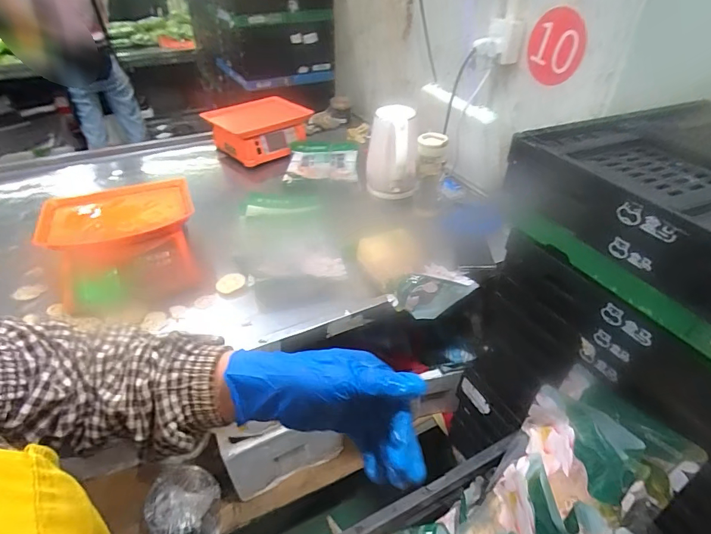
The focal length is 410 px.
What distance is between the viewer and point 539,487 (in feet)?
1.271

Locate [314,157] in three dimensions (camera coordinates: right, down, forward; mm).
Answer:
(-140, -370, 1403)

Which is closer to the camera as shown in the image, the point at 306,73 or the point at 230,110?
the point at 230,110

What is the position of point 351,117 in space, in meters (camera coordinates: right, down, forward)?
(-0.018, -0.681, 1.894)

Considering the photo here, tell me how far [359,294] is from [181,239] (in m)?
0.408

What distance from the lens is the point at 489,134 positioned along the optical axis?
3.480ft

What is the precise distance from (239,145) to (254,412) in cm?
122.0

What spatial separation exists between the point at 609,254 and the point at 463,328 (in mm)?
719

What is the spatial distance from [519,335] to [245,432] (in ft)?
2.162

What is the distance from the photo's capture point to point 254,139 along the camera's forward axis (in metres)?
1.380

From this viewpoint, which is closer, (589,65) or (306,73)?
(589,65)

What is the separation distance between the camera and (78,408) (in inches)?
13.33

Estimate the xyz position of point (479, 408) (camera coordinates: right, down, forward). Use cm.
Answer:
(23.4, 26.7, 78.3)

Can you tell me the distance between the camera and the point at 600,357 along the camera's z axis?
20.61 inches

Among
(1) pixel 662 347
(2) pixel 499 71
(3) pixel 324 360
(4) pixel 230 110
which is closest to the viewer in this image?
(3) pixel 324 360

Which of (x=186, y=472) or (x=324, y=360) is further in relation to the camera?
(x=186, y=472)

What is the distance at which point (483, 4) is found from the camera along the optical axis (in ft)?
3.340

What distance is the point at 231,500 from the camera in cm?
108.1

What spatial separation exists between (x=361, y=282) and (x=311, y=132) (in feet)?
3.622

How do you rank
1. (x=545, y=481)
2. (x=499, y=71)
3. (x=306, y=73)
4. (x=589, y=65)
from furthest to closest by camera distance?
1. (x=306, y=73)
2. (x=499, y=71)
3. (x=589, y=65)
4. (x=545, y=481)

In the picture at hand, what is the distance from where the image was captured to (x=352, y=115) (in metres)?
1.875

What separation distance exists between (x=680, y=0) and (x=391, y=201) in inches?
28.97

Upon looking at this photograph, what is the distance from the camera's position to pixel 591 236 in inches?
18.28
